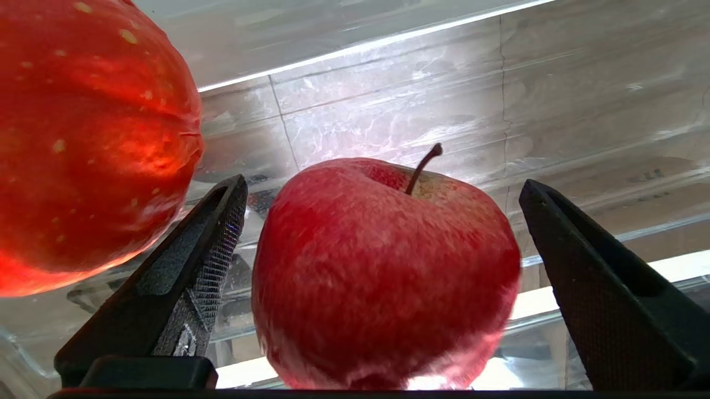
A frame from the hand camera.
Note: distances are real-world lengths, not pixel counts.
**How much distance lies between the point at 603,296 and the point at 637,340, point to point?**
Just about 1.1 centimetres.

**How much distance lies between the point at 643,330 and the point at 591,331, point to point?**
Just about 1.7 centimetres.

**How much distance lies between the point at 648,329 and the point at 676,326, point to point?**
Just about 0.4 centimetres.

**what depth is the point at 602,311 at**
8.1 centimetres or so.

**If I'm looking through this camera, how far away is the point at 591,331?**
That's 8.5 centimetres.

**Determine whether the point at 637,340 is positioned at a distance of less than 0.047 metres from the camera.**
No

